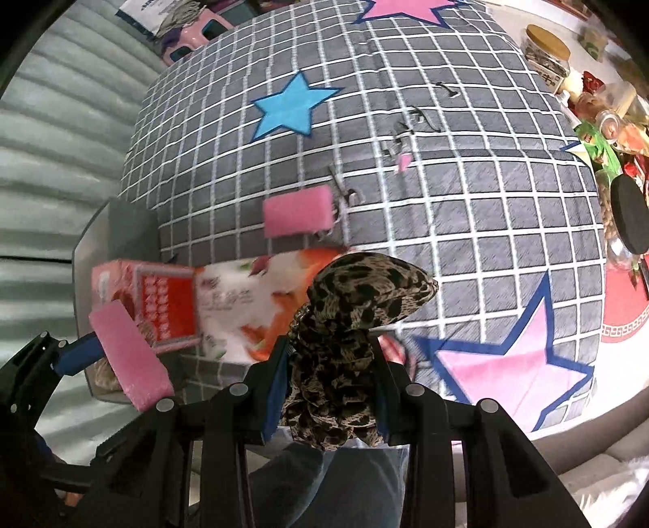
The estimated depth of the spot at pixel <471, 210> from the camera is 8.2 in.
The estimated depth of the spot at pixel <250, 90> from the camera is 11.4 in.
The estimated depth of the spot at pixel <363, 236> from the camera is 9.4 in.
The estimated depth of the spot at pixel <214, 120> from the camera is 12.1 in.
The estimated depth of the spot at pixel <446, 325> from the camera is 8.4 in.
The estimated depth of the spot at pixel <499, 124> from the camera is 7.7 in.
